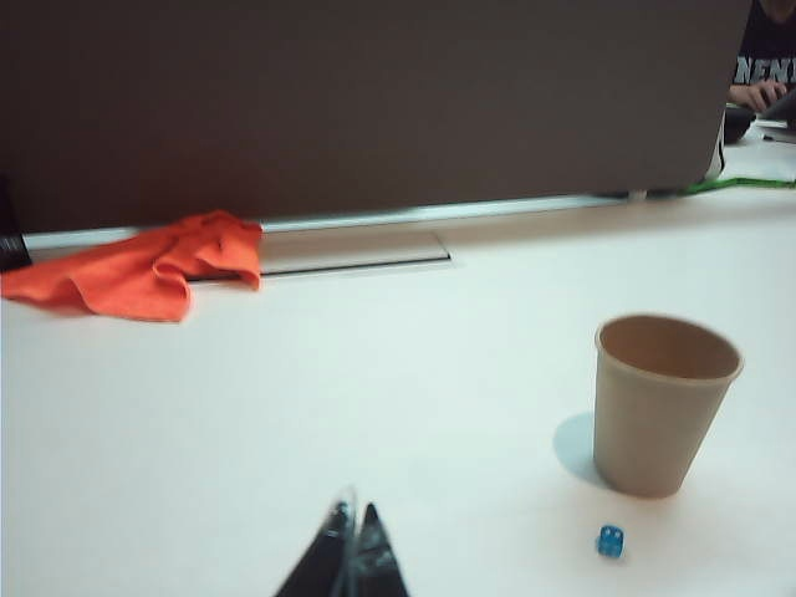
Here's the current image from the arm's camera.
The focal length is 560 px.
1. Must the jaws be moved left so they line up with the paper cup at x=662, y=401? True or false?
False.
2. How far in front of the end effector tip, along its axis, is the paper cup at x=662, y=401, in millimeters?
170 mm.
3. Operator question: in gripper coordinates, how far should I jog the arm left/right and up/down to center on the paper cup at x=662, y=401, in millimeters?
Right by 140 mm / down by 110 mm.
